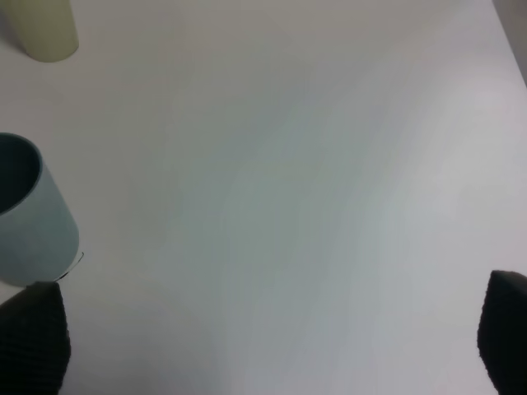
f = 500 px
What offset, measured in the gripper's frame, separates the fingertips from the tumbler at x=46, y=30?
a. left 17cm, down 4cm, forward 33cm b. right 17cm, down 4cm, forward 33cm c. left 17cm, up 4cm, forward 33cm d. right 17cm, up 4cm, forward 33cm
c
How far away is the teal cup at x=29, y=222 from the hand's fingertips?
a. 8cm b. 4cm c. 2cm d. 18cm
d
